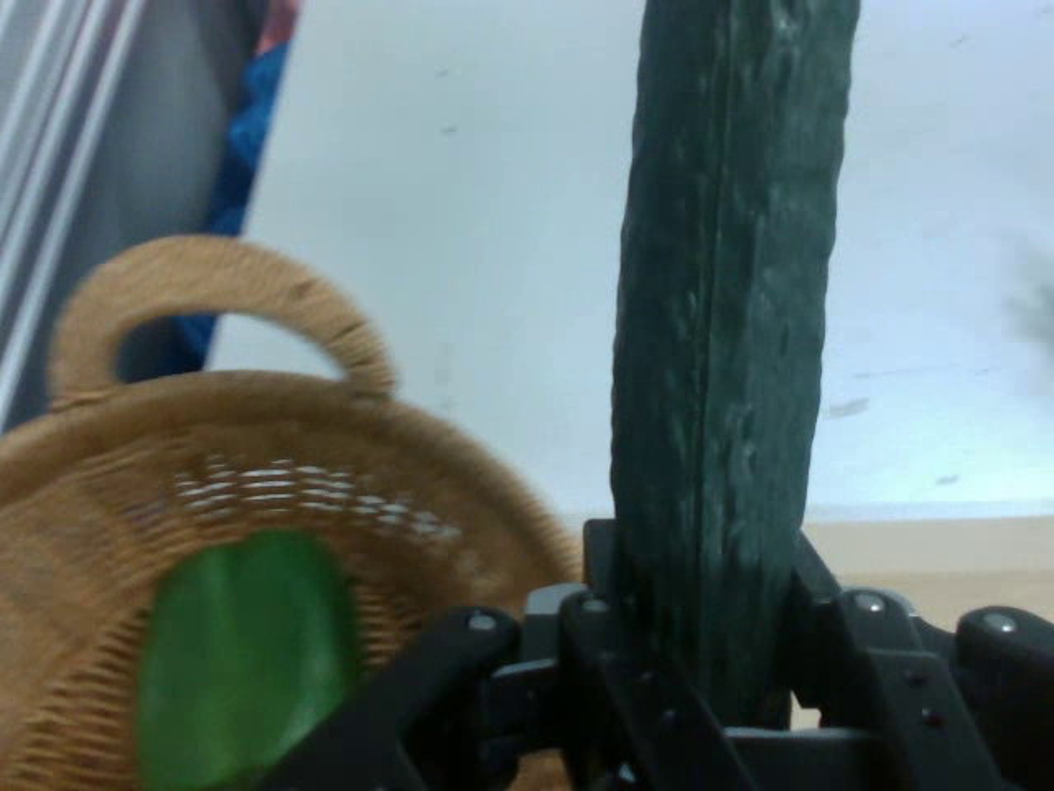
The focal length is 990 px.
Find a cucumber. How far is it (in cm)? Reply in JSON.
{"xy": [733, 346], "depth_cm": 13.6}
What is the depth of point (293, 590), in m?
0.307
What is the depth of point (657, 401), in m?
0.141
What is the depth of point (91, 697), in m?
0.353
